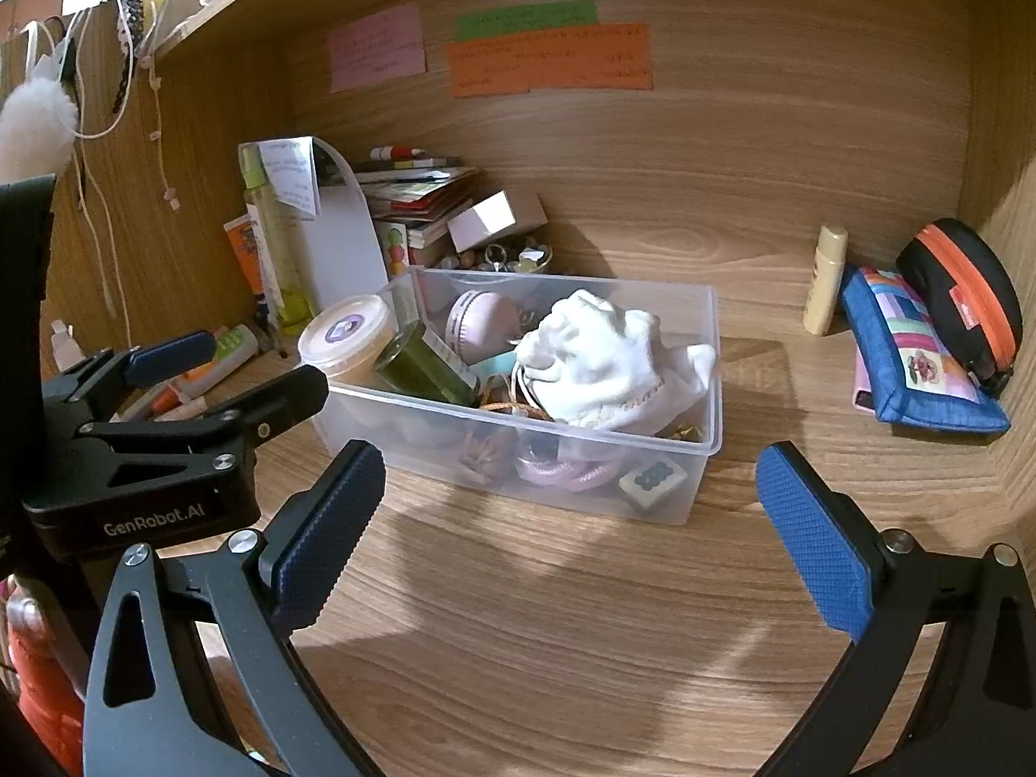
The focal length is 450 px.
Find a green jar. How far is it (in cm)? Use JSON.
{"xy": [416, 365], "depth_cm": 22.5}
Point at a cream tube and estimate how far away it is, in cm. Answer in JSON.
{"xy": [834, 237], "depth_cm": 32.5}
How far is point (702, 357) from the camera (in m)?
0.231
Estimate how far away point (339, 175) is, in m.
0.347
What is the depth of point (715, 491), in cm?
24.9
